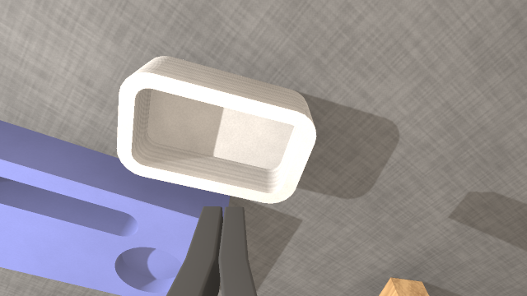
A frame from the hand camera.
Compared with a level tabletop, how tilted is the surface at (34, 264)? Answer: 0°
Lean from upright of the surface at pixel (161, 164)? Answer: 0°
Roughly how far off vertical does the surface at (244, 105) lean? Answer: 90°
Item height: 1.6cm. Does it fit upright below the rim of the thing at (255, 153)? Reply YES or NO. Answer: YES
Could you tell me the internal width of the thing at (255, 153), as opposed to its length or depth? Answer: 4.0cm
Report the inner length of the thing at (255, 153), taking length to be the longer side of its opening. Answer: 7.5cm
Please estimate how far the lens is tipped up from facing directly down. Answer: 30°
